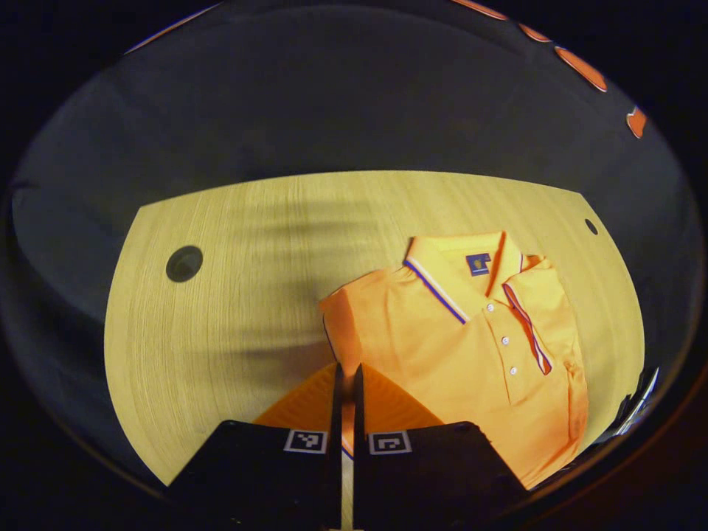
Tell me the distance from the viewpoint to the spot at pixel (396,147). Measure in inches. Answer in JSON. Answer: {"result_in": 12.9}
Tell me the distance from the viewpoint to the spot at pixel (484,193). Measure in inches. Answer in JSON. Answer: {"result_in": 14.9}
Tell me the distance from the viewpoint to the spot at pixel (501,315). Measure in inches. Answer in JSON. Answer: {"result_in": 9.6}
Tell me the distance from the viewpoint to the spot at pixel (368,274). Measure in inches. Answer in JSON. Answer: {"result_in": 10.4}
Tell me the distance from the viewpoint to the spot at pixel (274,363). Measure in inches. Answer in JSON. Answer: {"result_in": 8.2}
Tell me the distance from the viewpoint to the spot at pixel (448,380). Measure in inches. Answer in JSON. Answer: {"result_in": 7.9}
